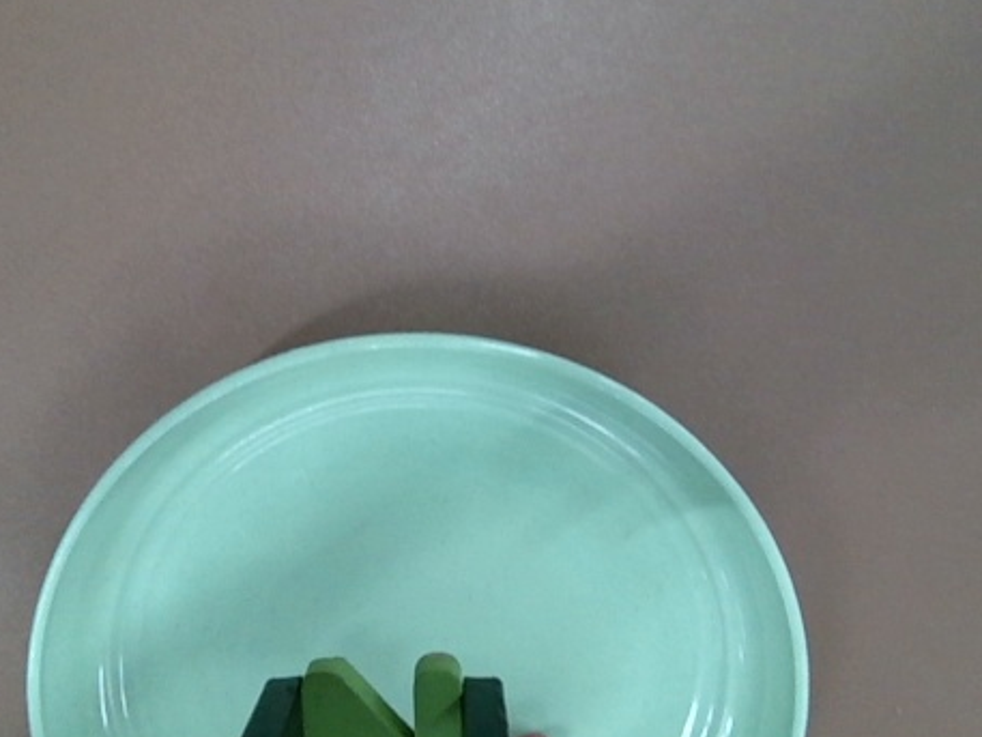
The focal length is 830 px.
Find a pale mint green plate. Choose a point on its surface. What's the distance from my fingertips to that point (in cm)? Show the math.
Where the fingertips would meet: at (382, 723), depth ~ 16.4 cm
Pale mint green plate: at (381, 501), depth ~ 22.0 cm
Forward = object depth - fingertip depth = 22.0 - 16.4 = 5.6 cm
Right of the fingertips ~ -0.4 cm
Down from the fingertips ~ -3.8 cm
Distance = sqrt(forward**2 + right**2 + down**2) = sqrt(5.6**2 + (-0.4)**2 + (-3.8)**2) = 6.8 cm
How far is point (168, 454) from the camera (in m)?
0.202
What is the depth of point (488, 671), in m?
0.231
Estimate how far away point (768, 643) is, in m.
0.210
